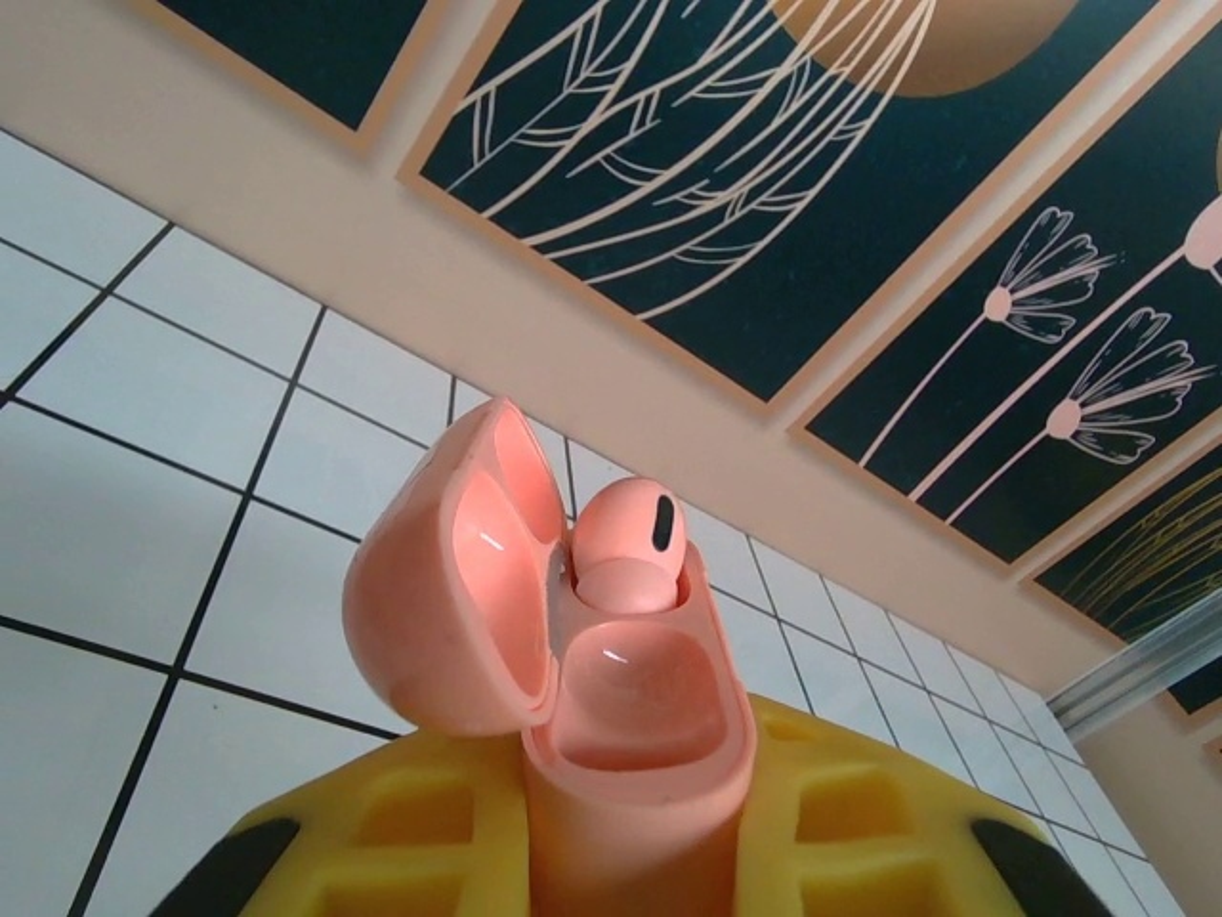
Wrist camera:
Destination is the seated earbud. Moving the lid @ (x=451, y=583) there: closer to the camera or farther from the camera?
=> farther
Is the seated earbud thinner than 36 mm across? (yes/no)
=> Yes
